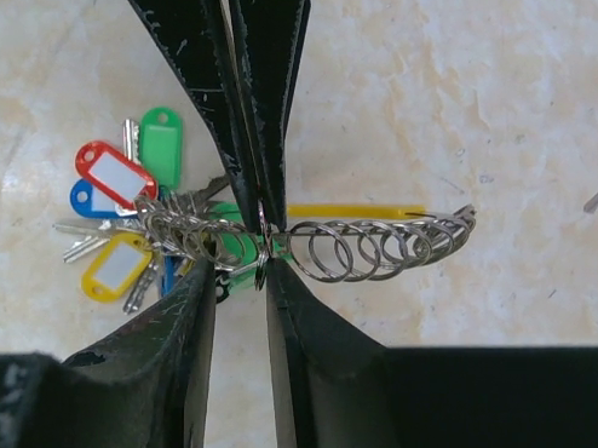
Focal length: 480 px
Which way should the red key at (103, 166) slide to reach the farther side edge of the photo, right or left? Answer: Right.
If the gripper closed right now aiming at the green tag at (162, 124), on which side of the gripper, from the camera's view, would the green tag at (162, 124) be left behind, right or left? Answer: Left.
